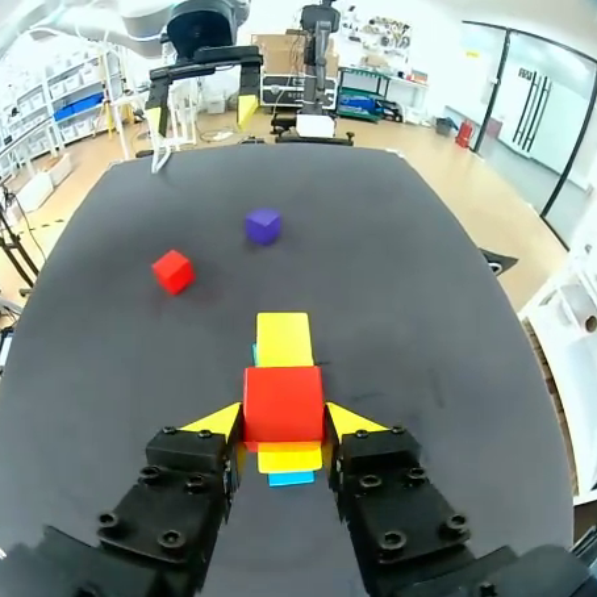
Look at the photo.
To set a sponge in the same half of the image as the red cube seen at 175,272, should the robot put it in the left or right half? Answer in JSON.

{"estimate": "left"}

Would the right arm have the shorter reach to the red cube seen at 175,272, if arms stood at the photo's left and right edges? Answer in JSON.

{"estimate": "no"}

